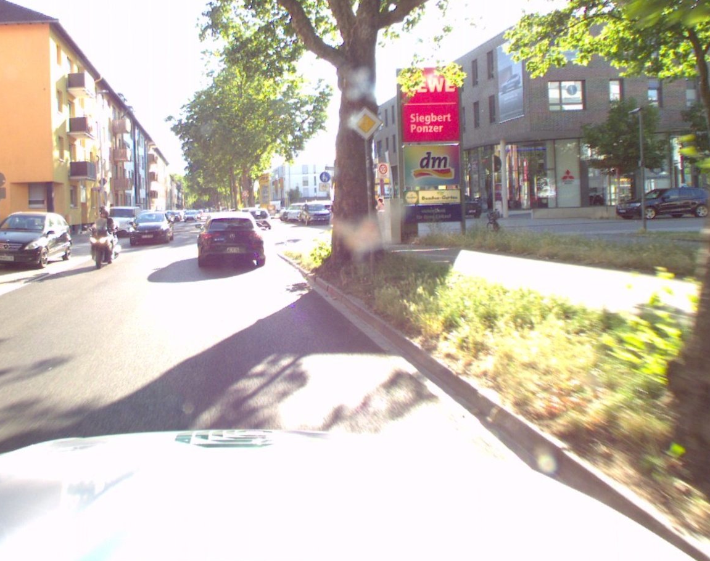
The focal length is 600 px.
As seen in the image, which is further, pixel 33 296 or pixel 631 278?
pixel 33 296

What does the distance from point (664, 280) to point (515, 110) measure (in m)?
41.2

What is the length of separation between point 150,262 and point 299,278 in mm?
6000

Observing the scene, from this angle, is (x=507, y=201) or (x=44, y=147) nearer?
(x=44, y=147)

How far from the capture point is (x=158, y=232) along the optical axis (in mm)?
25469

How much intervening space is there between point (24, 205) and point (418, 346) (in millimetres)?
31794

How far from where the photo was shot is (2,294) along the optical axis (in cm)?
1086

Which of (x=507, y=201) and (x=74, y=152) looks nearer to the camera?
(x=74, y=152)

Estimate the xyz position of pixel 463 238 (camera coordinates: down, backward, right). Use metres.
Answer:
(-1.28, -18.54, 2.94)

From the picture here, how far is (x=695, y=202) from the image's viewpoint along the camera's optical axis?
36.5 meters

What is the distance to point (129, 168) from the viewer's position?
62.4m

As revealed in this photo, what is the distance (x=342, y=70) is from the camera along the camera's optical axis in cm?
1205

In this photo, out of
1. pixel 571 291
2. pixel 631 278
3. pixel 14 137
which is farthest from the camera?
pixel 14 137

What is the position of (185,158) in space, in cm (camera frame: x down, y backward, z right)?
(-1338, -6395, -1908)

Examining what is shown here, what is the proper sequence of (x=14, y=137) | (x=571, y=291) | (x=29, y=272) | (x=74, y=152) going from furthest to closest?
1. (x=74, y=152)
2. (x=14, y=137)
3. (x=29, y=272)
4. (x=571, y=291)

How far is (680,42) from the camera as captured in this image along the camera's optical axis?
20549mm

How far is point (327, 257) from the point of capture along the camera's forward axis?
44.2 ft

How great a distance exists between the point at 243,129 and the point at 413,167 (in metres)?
33.9

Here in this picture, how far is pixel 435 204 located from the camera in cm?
2195

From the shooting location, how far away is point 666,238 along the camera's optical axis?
2170 cm

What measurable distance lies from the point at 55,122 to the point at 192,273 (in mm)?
23674

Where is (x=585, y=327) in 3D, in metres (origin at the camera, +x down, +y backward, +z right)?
(0.39, -6.39, 2.05)

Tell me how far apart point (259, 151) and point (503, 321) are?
5224cm
